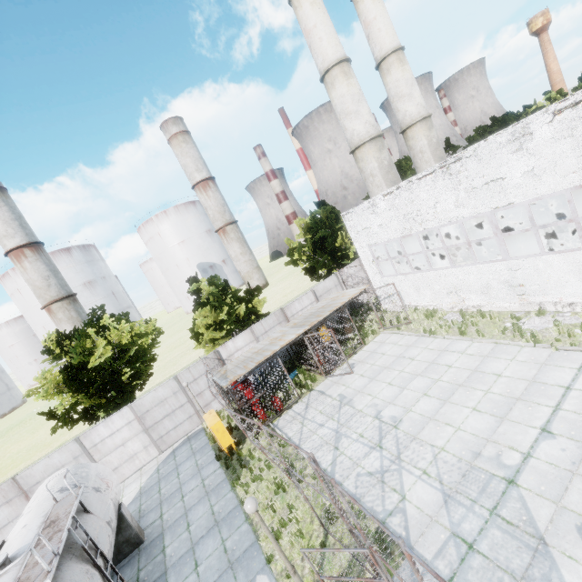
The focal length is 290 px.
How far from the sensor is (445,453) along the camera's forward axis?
9.22 m

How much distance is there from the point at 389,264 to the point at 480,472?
52.8 ft

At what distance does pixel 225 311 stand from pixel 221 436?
29.1 ft

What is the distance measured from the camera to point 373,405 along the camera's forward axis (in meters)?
12.9

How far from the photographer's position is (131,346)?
20.3m

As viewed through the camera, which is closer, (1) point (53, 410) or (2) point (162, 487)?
(2) point (162, 487)

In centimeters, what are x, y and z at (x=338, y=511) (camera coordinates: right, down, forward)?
(102, 472, 623)

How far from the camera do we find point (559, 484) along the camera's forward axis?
708 centimetres

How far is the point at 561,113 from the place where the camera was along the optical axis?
32.3 ft

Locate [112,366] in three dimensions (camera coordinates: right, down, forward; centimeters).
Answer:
(-1233, 524, 2008)

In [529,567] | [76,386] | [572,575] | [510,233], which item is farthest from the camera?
[76,386]

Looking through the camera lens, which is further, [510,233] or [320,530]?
[510,233]

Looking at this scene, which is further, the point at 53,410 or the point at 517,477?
the point at 53,410

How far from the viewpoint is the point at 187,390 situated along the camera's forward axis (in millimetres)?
18828

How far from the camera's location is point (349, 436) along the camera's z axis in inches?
468

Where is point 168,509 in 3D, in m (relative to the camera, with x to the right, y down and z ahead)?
(-5.44, 9.74, 12.95)

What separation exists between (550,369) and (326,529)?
9.29m

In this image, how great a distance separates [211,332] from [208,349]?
6.15 ft

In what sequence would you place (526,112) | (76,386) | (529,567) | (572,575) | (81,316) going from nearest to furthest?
(572,575), (529,567), (76,386), (526,112), (81,316)

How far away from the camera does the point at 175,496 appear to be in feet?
44.7

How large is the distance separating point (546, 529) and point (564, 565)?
0.67m

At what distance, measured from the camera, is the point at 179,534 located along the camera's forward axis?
11.3 metres

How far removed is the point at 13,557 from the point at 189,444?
33.1ft
